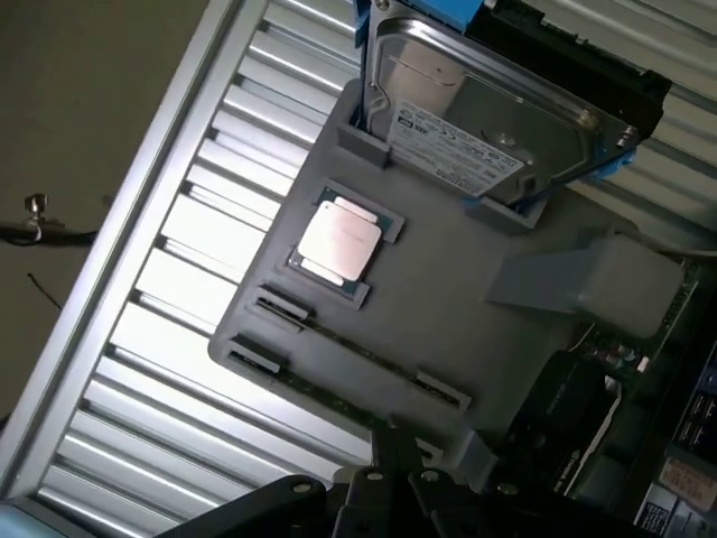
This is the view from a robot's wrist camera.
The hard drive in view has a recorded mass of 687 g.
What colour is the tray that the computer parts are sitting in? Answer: The tray is grey.
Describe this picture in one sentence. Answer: A robot gripper is above a grey tray holding computer parts, including a processor, memory sticks and a hard drive, on a ridged metallic surface.
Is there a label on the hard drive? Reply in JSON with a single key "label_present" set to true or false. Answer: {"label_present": true}
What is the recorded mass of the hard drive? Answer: The recorded mass of the hard drive is 687 g.
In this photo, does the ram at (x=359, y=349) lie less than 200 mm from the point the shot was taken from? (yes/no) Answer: No
